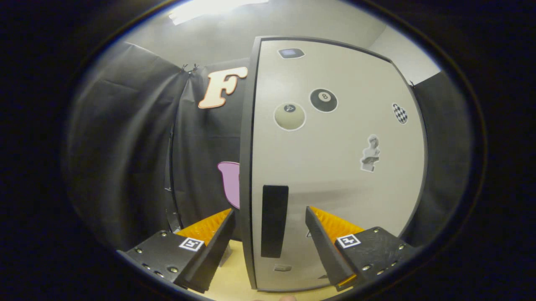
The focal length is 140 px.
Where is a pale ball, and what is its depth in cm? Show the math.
Position in the image: (289, 116)
Endpoints: (274, 117), (305, 115)
Apparent size = √((305 - 274)² + (117 - 115)²) = 31 px
True size ≈ 4.4 cm
Distance from the camera = focal length · true size / apparent size = 140 · 4.4 / 31 = 19.9 cm
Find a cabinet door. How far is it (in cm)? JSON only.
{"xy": [335, 167], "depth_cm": 17.7}
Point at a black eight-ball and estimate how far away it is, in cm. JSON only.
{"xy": [323, 100], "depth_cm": 18.1}
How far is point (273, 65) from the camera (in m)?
0.19
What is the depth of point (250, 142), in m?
0.19
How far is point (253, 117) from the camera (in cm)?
19.3
